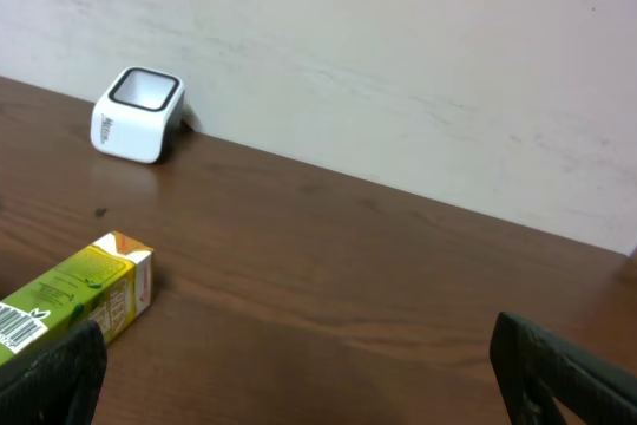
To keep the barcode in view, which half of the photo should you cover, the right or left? right
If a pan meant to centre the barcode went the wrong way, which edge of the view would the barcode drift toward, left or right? left
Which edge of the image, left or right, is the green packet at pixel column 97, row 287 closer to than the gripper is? left
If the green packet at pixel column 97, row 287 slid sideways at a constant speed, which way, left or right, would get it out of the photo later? right
